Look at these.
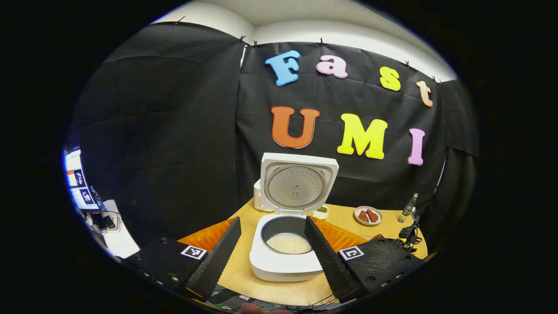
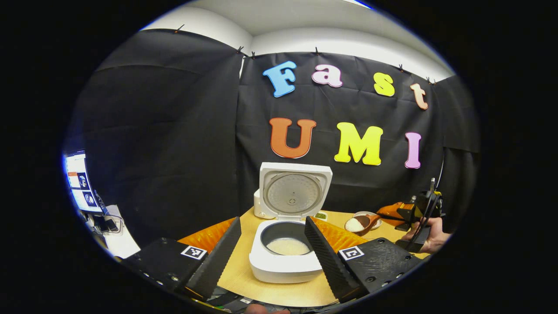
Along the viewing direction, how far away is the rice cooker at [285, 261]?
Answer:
Approx. 240 mm.
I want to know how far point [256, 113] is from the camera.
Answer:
Approx. 924 mm.
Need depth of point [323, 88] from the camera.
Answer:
Approx. 796 mm.
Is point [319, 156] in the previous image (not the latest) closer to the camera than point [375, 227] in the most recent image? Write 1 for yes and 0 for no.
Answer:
0
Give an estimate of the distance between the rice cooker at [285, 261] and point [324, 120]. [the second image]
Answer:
Approx. 865 mm.
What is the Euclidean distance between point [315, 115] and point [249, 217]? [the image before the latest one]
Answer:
Approx. 759 mm.
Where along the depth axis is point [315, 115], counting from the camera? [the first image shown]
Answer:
Approx. 805 mm.
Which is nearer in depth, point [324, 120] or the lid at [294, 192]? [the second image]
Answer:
The lid at [294, 192].
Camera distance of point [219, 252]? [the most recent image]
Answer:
Approx. 75 mm.
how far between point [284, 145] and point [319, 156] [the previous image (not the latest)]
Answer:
Approx. 237 mm.
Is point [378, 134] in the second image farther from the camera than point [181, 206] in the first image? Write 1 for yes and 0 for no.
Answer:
1
